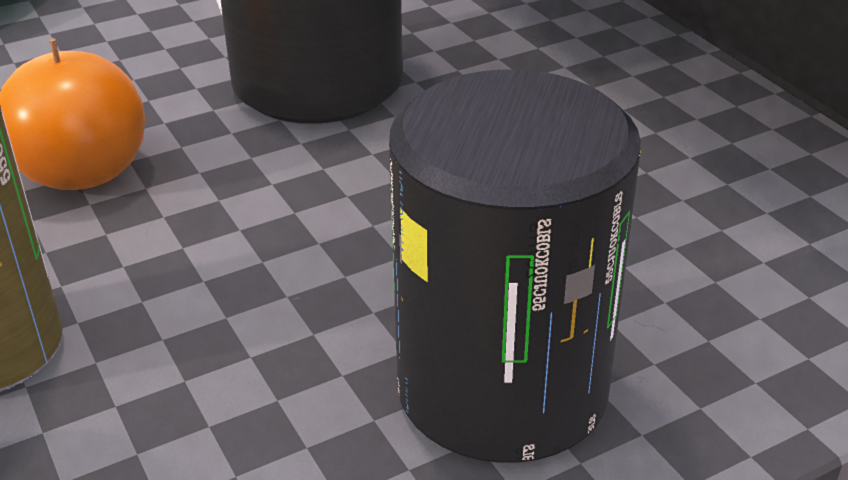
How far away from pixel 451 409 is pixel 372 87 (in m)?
0.224

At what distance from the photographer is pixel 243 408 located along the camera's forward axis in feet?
1.251

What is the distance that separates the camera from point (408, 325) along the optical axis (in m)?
0.344

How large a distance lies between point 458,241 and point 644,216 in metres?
0.185

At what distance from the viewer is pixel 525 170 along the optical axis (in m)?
0.301

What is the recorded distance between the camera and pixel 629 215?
322mm

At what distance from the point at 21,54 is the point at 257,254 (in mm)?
234

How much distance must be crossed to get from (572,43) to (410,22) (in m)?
0.093

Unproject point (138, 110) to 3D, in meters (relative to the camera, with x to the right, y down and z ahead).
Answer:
(-0.125, -0.057, 0.478)

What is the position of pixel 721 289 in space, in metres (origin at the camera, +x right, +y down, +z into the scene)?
(0.117, 0.020, 0.430)

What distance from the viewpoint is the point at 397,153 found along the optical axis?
0.314 metres

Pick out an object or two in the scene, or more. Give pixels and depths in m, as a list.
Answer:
- can (509, 259): 0.305 m

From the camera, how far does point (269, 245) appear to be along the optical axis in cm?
45.6

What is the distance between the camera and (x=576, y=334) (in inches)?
12.92

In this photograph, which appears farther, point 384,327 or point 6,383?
point 384,327

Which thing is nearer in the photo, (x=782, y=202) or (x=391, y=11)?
(x=782, y=202)

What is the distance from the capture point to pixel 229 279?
43.8 cm
